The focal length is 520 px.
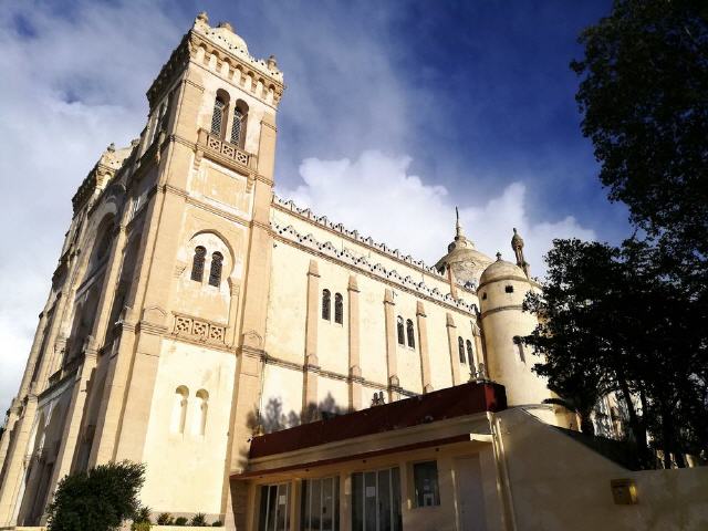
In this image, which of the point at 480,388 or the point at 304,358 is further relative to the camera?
the point at 304,358

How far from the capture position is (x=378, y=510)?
47.8 feet

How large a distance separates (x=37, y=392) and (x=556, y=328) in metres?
24.1

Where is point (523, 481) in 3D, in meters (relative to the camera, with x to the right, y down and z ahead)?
(3.99, 5.08, 12.31)

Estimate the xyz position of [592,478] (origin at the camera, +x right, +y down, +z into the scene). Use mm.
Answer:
(5169, 4617, 11367)

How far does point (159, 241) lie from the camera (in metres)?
20.2

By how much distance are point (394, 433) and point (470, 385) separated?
2709 mm

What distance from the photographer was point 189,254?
2114 cm

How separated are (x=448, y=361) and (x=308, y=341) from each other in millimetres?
10416

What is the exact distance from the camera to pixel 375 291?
92.8 feet

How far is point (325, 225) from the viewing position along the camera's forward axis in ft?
106

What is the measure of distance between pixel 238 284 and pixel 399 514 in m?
11.4

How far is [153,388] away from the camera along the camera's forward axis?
17797 mm

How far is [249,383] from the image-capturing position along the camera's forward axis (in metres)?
19.8

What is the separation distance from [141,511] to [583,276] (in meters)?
15.8

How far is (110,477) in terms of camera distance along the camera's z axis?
14.4m

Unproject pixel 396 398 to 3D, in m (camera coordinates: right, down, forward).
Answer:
(2.06, 6.44, 25.33)

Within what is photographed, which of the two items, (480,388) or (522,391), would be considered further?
(522,391)

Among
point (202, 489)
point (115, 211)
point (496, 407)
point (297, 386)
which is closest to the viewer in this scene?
point (496, 407)

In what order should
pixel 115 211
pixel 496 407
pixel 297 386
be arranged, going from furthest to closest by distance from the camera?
pixel 115 211 > pixel 297 386 > pixel 496 407

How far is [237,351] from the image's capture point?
20.3 meters

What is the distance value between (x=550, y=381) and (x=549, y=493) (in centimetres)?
802
